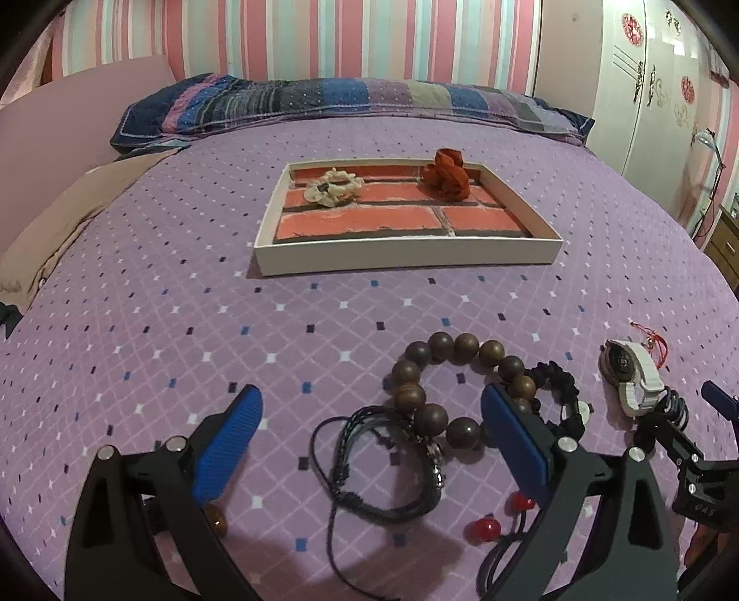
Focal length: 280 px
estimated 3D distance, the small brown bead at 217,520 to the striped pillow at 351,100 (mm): 1127
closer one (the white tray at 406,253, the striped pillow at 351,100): white tray
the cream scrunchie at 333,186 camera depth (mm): 345
